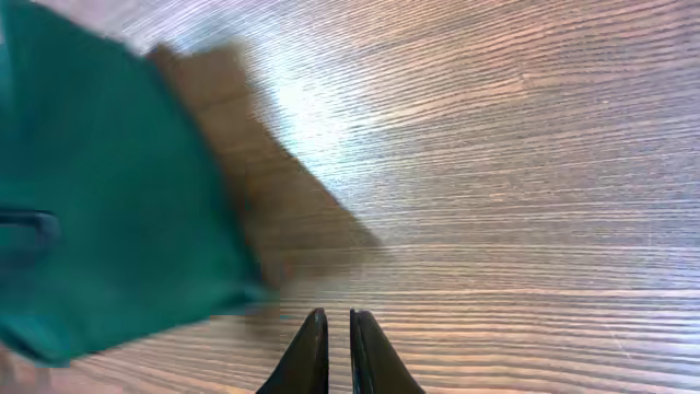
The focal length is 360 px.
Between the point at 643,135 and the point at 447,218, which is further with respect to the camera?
the point at 447,218

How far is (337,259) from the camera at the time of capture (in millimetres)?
281

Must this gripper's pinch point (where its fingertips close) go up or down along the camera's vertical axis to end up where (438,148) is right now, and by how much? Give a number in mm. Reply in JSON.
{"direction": "up", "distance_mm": 66}

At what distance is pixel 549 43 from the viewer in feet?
0.648

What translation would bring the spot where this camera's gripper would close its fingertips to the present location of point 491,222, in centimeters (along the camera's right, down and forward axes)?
(9.3, -1.8, 13.2)

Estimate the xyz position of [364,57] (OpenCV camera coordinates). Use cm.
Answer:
(1.3, -9.5, 24.4)

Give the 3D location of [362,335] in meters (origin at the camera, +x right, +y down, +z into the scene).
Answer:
(0.003, 0.030, 0.075)

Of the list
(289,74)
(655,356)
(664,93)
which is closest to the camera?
(664,93)

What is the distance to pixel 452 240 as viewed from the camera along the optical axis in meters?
0.240

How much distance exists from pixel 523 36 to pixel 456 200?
104 millimetres

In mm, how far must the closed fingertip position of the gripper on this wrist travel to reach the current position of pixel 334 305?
202

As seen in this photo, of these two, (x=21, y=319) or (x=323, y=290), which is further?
(x=323, y=290)

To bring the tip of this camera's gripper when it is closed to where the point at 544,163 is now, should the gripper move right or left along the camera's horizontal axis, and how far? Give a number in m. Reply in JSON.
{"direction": "right", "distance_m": 0.117}

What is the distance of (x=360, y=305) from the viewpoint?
0.915ft

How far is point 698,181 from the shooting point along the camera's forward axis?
18.1 cm

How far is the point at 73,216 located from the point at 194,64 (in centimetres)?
16.9

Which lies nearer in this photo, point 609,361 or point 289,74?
point 609,361

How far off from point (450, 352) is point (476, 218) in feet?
0.333

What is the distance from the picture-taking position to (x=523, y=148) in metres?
0.212

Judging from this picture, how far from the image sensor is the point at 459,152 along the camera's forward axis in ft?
0.748

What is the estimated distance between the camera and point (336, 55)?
25.3 cm

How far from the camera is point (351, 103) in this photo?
0.832 ft

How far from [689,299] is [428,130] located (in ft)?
0.559

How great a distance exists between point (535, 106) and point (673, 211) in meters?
0.090

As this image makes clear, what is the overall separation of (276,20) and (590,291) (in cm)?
28.1

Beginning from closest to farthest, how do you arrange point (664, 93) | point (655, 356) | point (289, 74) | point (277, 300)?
point (664, 93)
point (655, 356)
point (289, 74)
point (277, 300)

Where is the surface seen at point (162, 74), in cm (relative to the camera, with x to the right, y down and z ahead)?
(-17.0, -11.2, 32.5)
